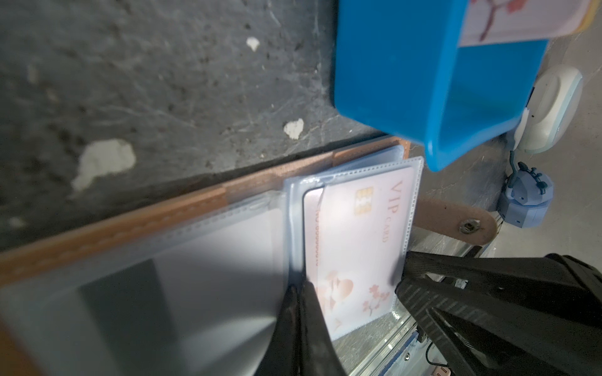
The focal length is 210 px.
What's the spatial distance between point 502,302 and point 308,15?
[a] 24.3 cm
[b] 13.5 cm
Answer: b
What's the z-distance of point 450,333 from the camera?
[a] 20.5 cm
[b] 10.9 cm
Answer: b
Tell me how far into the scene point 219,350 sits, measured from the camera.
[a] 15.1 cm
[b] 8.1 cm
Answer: b
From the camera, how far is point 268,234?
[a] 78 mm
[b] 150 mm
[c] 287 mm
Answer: a
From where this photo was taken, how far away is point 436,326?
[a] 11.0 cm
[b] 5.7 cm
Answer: a
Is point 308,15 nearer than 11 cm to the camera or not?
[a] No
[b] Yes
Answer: b
